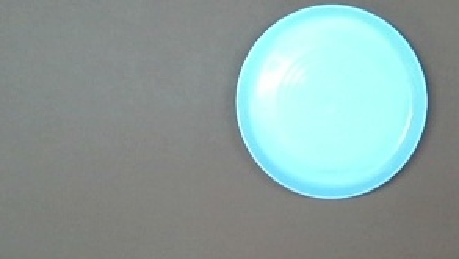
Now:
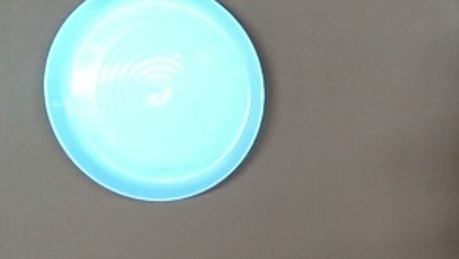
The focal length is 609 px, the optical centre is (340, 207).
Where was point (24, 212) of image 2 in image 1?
[200, 195]
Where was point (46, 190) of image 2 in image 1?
[221, 178]
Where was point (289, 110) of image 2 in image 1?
[443, 130]
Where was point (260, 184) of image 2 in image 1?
[409, 193]
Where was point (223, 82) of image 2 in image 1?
[389, 99]
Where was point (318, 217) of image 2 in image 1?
[457, 228]
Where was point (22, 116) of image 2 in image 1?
[211, 112]
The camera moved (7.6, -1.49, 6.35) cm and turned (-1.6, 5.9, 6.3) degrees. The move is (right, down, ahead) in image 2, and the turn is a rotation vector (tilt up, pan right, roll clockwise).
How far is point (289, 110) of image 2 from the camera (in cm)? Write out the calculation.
In image 1: (443, 130)
Lens distortion: small
Without the rotation = (443, 130) rotated by (1.6, -5.9, -6.3) degrees = (370, 106)
Shift in x = 370 - 289 = 81 px
Pixels from centre = 370 - 340 = 30 px
Depth = (focal length * move right - pixels from centre * move ahead) / shift = (609 * 7.6 - 30 * 6.35) / 81 = (4628.4 - 190.5) / 81 = 4437.9 / 81 = 54.8 cm
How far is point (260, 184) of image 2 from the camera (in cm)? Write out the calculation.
In image 1: (409, 193)
Lens distortion: small
Without the rotation = (409, 193) rotated by (1.6, -5.9, -6.3) degrees = (343, 172)
Shift in x = 343 - 260 = 83 px
Pixels from centre = 343 - 340 = 3 px
Depth = (focal length * move right - pixels from centre * move ahead) / shift = (609 * 7.6 - 3 * 6.35) / 83 = (4628.4 - 19.05) / 83 = 4609.35 / 83 = 55.5 cm
